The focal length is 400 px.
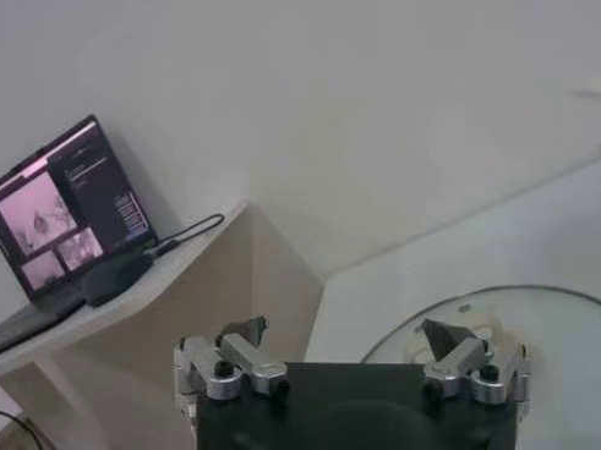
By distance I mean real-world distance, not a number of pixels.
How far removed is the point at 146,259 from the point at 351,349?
30.0cm

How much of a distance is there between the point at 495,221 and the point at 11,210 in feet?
2.92

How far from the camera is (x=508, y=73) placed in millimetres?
573

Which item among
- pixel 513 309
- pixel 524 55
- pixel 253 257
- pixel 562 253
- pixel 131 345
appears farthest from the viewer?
pixel 131 345

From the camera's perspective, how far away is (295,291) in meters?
0.79

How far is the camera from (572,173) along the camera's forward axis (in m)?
0.58

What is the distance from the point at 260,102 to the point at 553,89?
0.45 m

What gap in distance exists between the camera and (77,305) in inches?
21.54

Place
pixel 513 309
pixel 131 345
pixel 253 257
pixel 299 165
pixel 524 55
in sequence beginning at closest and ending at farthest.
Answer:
pixel 513 309 < pixel 524 55 < pixel 299 165 < pixel 253 257 < pixel 131 345

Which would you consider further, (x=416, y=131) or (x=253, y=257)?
(x=253, y=257)

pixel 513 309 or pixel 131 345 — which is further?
pixel 131 345

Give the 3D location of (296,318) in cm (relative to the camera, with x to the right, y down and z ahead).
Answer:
(-0.6, 18.7, 80.6)

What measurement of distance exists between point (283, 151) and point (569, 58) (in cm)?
45.4

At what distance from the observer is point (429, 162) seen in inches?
25.36

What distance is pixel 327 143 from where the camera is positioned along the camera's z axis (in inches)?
26.48

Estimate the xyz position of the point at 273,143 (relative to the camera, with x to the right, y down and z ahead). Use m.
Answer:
(-0.045, -0.139, 0.694)

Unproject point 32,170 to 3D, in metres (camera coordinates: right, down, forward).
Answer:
(-0.504, -0.102, 0.792)

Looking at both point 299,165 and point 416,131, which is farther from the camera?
point 299,165

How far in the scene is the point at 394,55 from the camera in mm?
602

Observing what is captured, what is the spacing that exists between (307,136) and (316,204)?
120 millimetres

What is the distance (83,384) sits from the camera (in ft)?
3.30

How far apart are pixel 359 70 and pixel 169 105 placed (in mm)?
332

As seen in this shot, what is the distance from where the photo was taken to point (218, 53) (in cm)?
66.3
